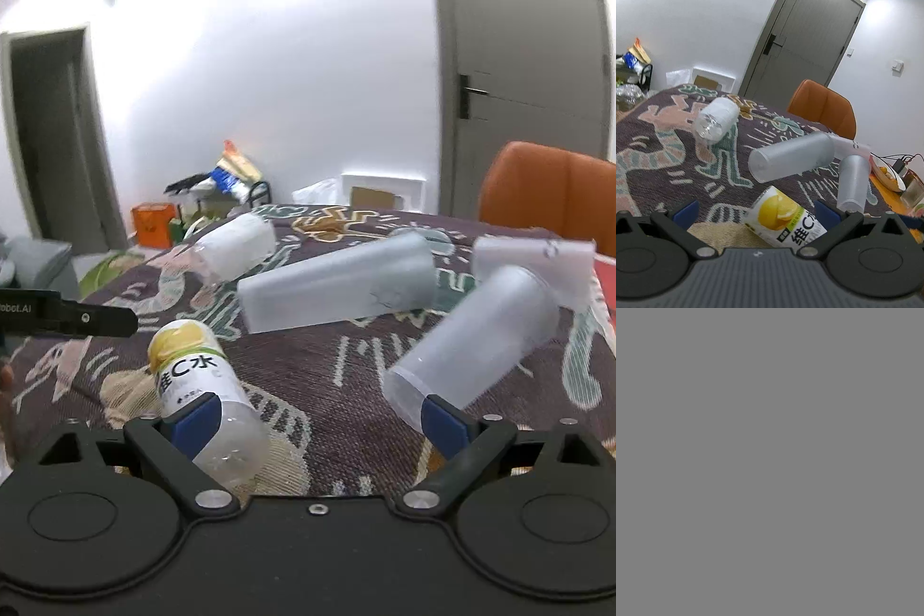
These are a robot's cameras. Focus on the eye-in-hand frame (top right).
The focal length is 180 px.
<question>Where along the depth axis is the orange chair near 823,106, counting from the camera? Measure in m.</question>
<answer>Estimated at 0.963 m.</answer>
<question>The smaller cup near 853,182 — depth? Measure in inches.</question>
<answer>Around 12.8 in.</answer>
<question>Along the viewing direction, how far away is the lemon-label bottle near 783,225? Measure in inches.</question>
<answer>The depth is 7.0 in.</answer>
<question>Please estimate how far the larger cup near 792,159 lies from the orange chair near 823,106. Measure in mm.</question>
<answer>I'd say 758 mm.</answer>
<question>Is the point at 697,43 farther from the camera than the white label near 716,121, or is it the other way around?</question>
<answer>I'd go with the point at 697,43.</answer>
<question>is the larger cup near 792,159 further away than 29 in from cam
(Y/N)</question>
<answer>N</answer>
